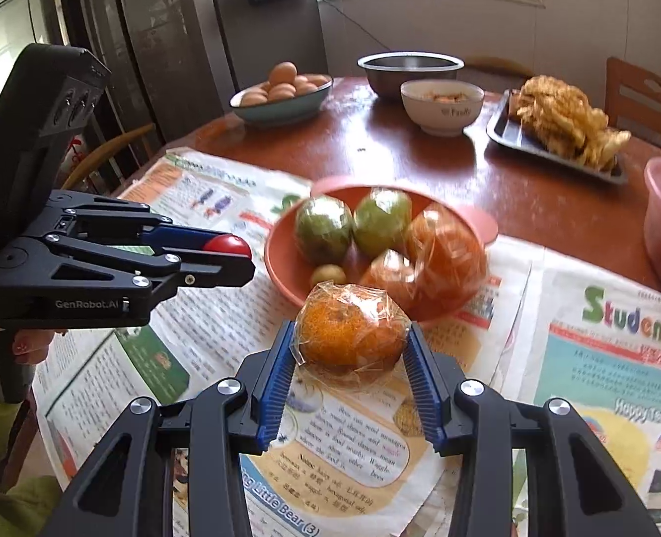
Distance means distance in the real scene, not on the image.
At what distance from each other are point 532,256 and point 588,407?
124 millimetres

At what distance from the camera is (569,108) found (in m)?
0.249

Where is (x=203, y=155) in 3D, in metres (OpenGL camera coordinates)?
(-0.191, 0.166, -0.404)

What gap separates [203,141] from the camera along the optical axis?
0.471m

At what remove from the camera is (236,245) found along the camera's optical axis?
16.4 centimetres

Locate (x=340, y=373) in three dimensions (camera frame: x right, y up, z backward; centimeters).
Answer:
(0.3, -3.6, -9.9)

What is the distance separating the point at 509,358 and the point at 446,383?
0.105 metres

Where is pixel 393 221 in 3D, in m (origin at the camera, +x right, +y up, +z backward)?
(0.042, 0.032, -0.199)

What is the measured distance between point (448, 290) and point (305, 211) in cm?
11.6

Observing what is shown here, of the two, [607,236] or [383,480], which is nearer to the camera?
[383,480]

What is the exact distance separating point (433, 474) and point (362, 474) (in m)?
0.036

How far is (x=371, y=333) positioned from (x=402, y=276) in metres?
0.078

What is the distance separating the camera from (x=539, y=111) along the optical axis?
29.1cm

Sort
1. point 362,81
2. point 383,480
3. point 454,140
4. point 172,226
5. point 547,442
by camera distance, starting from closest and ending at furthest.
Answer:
point 547,442 → point 383,480 → point 172,226 → point 454,140 → point 362,81

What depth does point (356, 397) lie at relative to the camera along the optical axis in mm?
160

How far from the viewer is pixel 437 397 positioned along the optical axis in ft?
0.246

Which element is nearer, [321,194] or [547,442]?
[547,442]

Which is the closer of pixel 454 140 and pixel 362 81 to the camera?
pixel 454 140

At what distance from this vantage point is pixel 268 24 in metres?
0.756

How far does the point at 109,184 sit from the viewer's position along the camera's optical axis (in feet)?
4.478

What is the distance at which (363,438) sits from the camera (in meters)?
0.143

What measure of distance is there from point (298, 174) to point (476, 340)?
0.829ft

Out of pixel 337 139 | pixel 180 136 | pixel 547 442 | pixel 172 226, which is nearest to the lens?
pixel 547 442
